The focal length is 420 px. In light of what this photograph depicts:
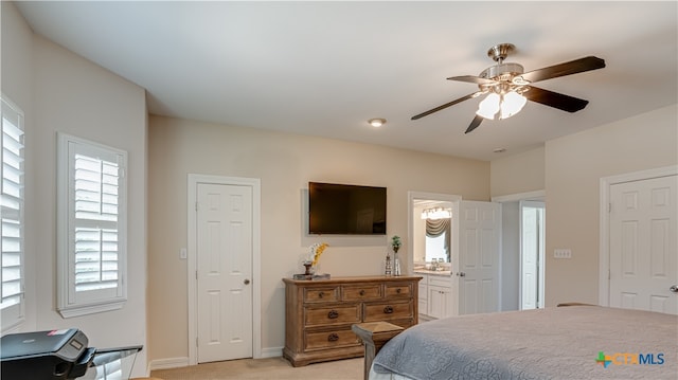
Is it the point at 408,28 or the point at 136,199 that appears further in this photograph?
the point at 136,199

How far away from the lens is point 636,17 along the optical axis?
2203mm

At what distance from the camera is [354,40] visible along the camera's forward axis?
8.16 feet

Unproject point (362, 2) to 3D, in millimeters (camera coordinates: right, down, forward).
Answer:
(118, -932, 2076)

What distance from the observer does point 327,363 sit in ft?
14.0

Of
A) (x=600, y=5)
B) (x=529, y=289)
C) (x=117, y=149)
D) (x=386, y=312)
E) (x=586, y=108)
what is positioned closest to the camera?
(x=600, y=5)

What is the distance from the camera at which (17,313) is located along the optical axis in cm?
212

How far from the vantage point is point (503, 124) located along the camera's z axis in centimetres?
430

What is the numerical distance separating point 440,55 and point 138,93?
2324mm

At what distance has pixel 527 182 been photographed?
5.60 meters

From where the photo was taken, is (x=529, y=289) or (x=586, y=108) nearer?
(x=586, y=108)

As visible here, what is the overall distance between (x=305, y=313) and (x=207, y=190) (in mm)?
1656

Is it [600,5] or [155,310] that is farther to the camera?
[155,310]

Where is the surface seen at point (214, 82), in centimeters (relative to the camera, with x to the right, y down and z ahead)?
(-97, -84, 324)

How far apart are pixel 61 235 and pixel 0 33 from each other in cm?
118

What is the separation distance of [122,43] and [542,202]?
237 inches

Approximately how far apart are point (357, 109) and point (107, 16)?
2.17 metres

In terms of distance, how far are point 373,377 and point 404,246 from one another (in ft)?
11.3

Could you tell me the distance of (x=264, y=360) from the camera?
4.42m

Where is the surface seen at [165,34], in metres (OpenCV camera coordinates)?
(-1.02, -0.91, 2.45)

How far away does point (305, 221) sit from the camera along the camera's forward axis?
486 centimetres

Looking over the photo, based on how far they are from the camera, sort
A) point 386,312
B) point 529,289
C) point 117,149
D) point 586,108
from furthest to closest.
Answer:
point 529,289, point 386,312, point 586,108, point 117,149

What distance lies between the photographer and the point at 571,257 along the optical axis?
4586mm
